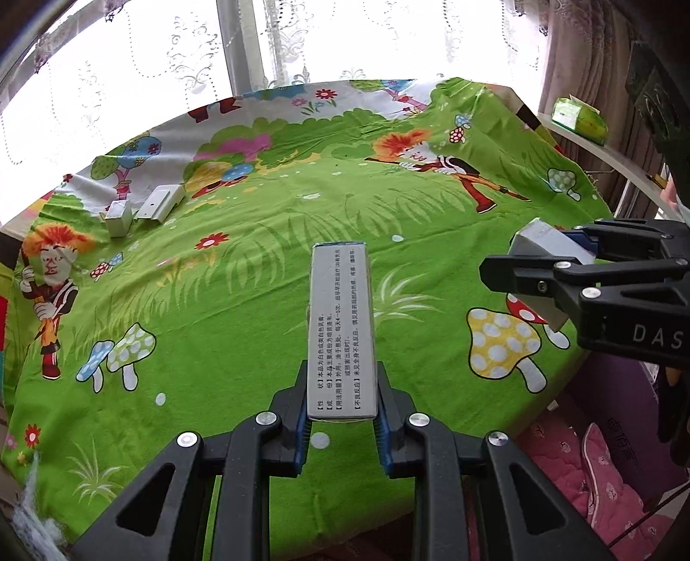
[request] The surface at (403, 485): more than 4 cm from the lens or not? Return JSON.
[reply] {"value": true}
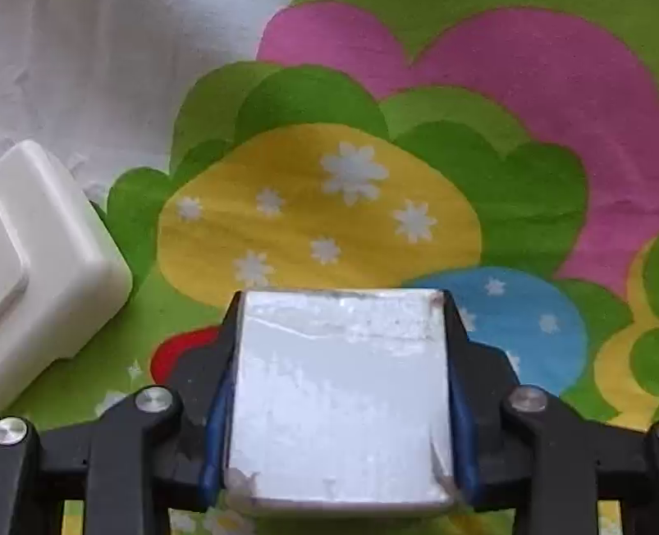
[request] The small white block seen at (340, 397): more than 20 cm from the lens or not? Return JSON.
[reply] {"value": false}
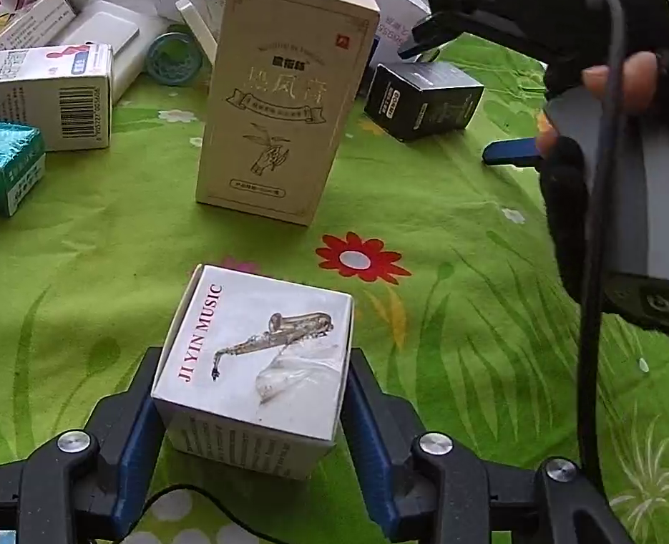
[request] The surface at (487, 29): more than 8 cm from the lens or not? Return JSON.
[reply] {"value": true}
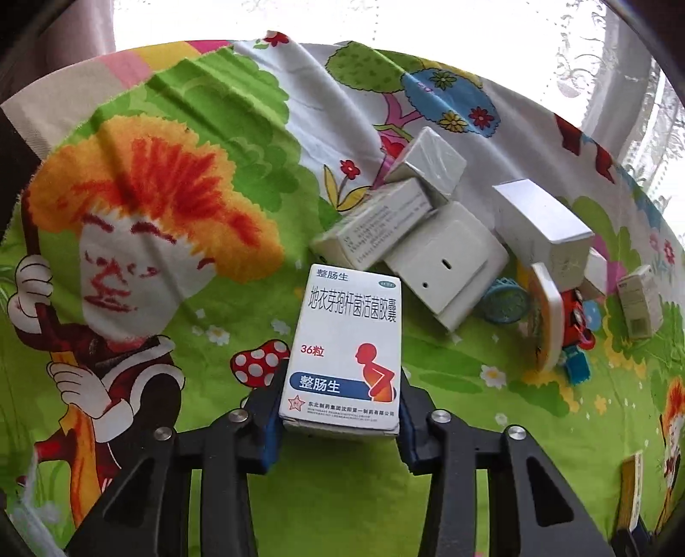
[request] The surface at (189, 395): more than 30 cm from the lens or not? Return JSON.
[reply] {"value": false}
